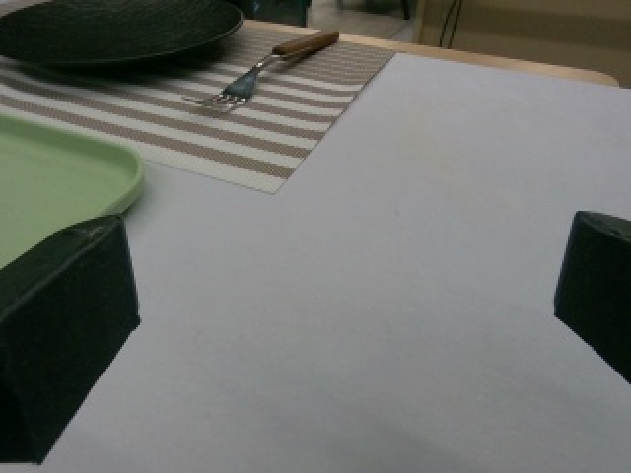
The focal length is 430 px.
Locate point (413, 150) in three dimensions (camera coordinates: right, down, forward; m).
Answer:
(0.058, -0.051, 0.256)

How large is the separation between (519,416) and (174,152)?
0.698 feet

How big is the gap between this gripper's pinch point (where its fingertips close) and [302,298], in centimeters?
6.1

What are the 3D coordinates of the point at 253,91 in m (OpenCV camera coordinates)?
(-0.045, -0.106, 0.313)

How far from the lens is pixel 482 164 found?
0.246m

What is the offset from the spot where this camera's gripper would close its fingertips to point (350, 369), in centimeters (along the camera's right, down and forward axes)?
(0.3, 3.7, 3.4)

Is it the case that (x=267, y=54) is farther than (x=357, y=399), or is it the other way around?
(x=267, y=54)

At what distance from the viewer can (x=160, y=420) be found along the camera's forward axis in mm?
131

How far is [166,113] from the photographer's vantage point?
0.937 ft

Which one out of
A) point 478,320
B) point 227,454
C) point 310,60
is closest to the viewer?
point 227,454

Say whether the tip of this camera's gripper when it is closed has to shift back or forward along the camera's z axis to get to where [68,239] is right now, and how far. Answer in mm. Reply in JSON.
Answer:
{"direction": "back", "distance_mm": 37}

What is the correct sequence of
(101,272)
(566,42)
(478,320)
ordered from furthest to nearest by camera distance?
(566,42), (478,320), (101,272)

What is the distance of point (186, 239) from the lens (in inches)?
7.64

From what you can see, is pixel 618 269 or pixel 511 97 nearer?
pixel 618 269

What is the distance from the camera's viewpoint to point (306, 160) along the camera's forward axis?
24.5 cm

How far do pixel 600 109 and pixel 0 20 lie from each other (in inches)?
19.04

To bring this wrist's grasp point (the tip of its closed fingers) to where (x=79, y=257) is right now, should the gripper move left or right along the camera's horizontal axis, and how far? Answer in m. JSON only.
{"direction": "left", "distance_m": 0.047}

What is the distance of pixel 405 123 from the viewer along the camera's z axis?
0.282 meters

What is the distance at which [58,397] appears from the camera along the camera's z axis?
64 millimetres

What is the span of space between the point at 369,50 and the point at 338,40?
4.0 cm

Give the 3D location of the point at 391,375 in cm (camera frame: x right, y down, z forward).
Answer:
(2.6, 4.7, 14.5)

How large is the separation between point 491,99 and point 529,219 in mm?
141

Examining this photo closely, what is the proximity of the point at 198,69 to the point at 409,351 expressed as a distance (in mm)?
292

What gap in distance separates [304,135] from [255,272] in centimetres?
11.9

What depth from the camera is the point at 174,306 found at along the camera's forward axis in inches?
6.51

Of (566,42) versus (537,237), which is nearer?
(537,237)

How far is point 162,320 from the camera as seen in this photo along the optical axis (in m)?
0.160
